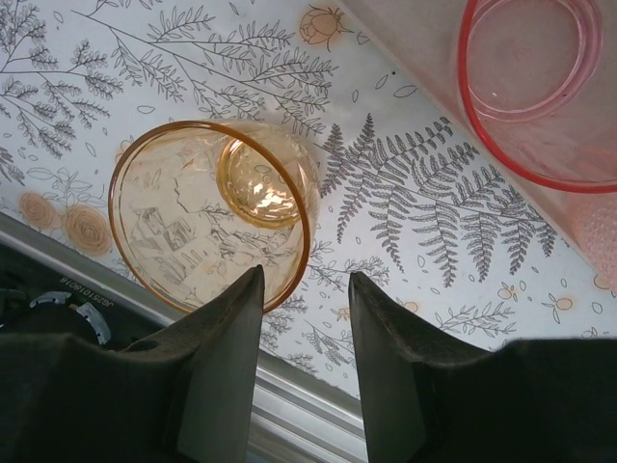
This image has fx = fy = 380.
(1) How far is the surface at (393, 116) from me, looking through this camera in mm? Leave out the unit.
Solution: 204
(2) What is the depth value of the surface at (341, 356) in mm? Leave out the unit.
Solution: 269
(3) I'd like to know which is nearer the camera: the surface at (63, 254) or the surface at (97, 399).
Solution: surface at (97, 399)
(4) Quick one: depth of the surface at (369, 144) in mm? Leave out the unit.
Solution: 212
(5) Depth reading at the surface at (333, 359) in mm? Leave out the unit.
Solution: 272
